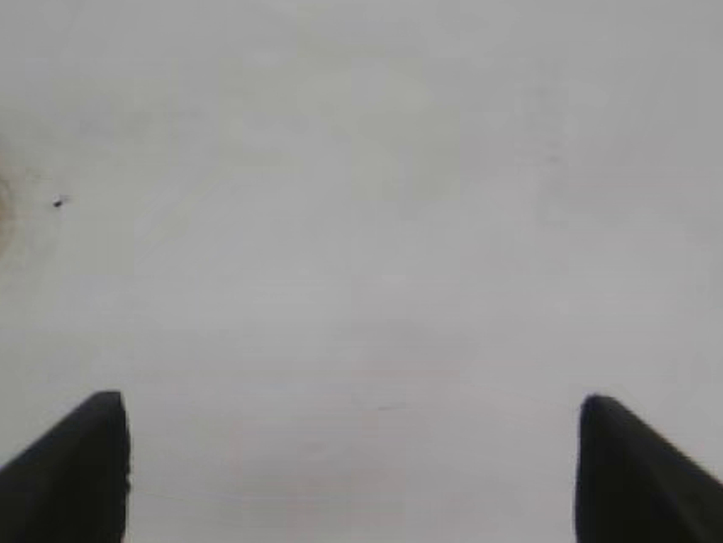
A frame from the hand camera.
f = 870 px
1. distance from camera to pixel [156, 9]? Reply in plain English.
Measured from the camera, pixel [156, 9] is 0.510 meters away.
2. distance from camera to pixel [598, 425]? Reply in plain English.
Measured from the camera, pixel [598, 425] is 0.114 meters away.
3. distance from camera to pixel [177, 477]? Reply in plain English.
Measured from the camera, pixel [177, 477] is 0.326 meters away.
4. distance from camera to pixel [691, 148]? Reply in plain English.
Measured from the camera, pixel [691, 148] is 0.415 meters away.
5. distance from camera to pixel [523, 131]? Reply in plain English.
Measured from the camera, pixel [523, 131] is 0.429 meters away.
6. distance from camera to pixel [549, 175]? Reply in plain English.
Measured from the camera, pixel [549, 175] is 0.409 meters away.
